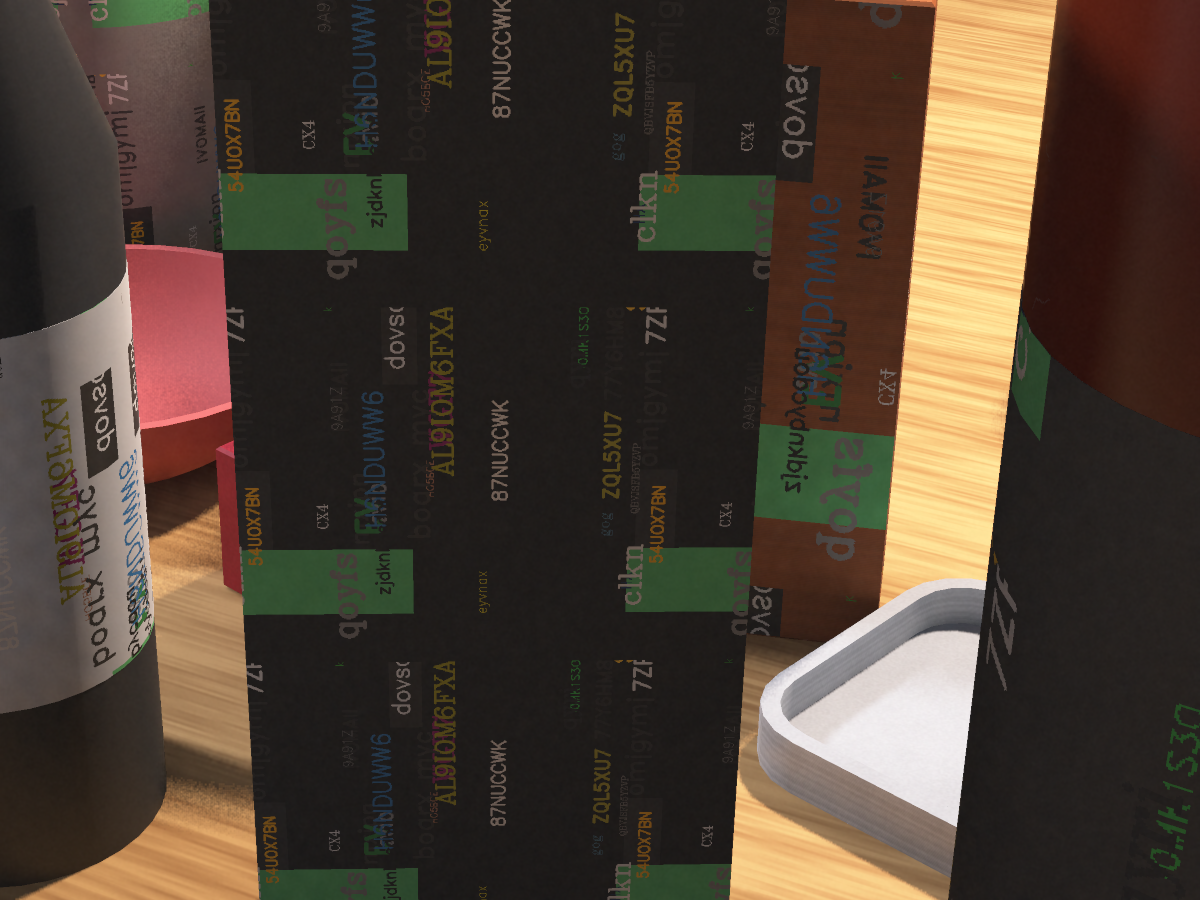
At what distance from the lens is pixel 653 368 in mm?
322

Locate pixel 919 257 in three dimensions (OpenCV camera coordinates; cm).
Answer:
(9.9, -5.9, 72.5)

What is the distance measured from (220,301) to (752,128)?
0.352 meters

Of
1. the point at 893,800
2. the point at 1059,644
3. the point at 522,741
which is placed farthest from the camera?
the point at 893,800

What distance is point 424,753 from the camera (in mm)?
350

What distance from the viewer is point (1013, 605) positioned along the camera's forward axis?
0.331m

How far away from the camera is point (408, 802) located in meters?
0.354

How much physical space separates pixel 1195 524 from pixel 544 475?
0.089m

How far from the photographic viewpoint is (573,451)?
12.88 inches

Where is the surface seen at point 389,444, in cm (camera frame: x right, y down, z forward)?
(-2.9, -0.1, 32.5)

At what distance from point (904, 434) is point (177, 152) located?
213 mm

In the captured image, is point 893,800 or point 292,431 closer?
point 292,431

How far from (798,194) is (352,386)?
18.3 centimetres

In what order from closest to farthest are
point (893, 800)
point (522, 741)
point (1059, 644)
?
point (1059, 644) → point (522, 741) → point (893, 800)

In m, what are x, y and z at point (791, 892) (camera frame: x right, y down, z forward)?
(0.037, 0.085, 0.454)

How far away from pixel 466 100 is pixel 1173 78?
8.8 centimetres

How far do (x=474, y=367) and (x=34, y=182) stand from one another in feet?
0.360

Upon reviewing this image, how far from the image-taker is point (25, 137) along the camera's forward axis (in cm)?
39.0

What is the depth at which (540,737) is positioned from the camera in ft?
1.148

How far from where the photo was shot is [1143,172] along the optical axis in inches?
11.22

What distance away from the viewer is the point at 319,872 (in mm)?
360

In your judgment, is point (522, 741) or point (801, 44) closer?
point (522, 741)
